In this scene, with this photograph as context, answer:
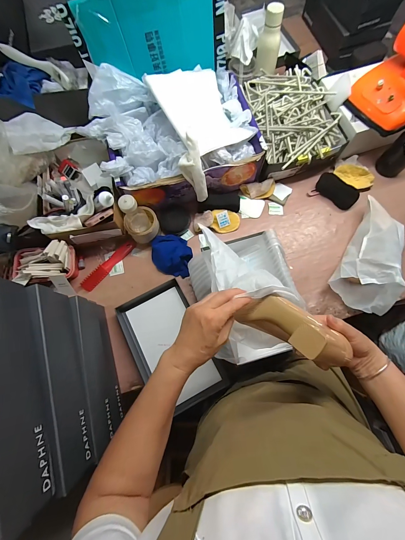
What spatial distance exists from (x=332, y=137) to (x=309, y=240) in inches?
12.36

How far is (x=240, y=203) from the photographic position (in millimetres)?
728

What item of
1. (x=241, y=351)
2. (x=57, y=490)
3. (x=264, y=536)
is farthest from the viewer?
(x=241, y=351)

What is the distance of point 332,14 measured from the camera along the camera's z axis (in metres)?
0.822

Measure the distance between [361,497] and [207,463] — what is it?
5.78 inches

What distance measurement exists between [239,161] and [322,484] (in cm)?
62.8

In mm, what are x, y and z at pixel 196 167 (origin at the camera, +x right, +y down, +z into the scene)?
(-16, -248, 562)

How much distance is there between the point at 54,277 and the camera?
0.640 metres

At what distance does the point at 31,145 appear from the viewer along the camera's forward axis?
1.939ft

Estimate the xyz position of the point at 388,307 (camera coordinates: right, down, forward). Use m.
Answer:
(0.434, 0.087, 0.546)

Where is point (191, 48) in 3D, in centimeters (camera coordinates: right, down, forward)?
(-2.7, -56.6, 59.6)

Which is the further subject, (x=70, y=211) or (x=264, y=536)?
(x=70, y=211)

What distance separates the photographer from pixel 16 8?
74.2cm

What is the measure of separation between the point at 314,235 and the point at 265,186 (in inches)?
8.09

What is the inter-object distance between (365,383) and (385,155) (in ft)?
2.276

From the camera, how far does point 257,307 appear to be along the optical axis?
37.7cm

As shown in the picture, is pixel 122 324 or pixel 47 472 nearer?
pixel 47 472

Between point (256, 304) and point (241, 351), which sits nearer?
point (256, 304)

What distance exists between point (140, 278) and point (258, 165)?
465 mm

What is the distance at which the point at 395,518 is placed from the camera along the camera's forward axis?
0.594 ft

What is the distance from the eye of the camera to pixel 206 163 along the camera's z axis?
0.614 m

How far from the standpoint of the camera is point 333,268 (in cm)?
66.1

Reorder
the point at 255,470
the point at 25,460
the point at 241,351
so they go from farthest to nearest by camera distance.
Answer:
the point at 241,351 → the point at 25,460 → the point at 255,470
